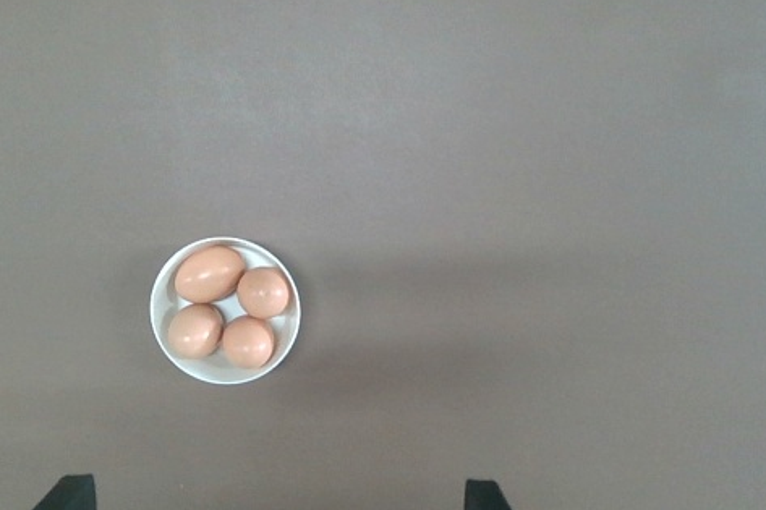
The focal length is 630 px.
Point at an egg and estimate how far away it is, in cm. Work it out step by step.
Position in the image: (211, 272)
Opposite edges: (177, 273), (242, 273)
Apparent size = 242 - 177 = 65 px
True size ≈ 5.1 cm
Distance = focal length · true size / apparent size = 630 · 5.1 / 65 = 49.4 cm
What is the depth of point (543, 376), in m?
0.54
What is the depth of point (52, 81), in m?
0.52
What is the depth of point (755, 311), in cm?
53.4
